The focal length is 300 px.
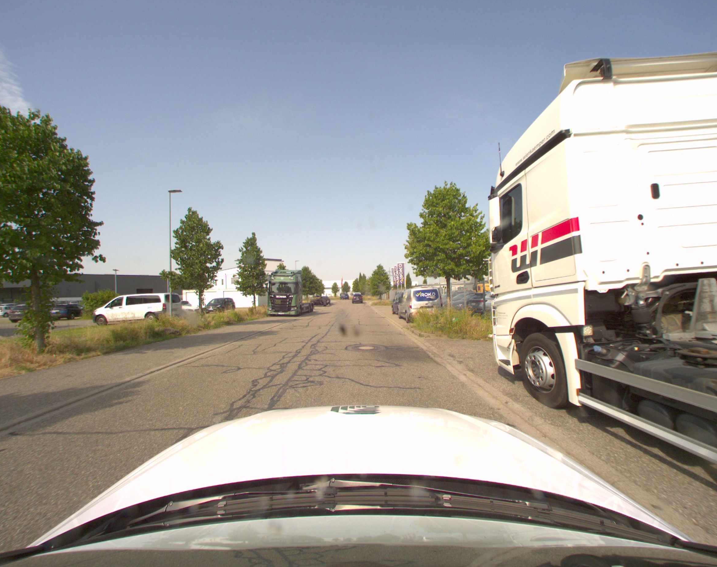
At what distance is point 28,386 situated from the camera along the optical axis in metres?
5.23

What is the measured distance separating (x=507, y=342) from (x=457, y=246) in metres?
6.14

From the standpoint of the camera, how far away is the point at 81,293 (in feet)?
244

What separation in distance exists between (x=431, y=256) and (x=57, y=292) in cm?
1105

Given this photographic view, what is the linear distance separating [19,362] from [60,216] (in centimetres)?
348

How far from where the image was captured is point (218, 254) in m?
15.2

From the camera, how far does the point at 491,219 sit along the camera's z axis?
15.3 ft

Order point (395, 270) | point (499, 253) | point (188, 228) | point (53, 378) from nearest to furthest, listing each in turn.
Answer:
point (499, 253) → point (53, 378) → point (188, 228) → point (395, 270)

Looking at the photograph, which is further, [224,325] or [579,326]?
[224,325]

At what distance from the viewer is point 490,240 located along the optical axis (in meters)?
4.82

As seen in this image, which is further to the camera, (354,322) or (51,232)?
(354,322)

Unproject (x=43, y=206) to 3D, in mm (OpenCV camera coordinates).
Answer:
(-7437, -1797, 6863)

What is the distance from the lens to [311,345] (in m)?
8.78

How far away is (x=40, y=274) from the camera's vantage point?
23.6 feet

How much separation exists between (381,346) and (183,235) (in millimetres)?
11522

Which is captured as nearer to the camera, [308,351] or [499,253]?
[499,253]

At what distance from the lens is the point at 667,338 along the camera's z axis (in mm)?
3091

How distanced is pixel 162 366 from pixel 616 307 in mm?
8360

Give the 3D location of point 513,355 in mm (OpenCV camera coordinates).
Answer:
(2381, 1102, 4616)

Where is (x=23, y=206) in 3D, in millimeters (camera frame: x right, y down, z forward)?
(-7637, -1731, 6598)

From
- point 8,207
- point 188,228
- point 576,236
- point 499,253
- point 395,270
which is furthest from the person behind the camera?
point 395,270

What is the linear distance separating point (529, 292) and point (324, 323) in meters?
12.9

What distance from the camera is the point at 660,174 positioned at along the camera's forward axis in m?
3.32
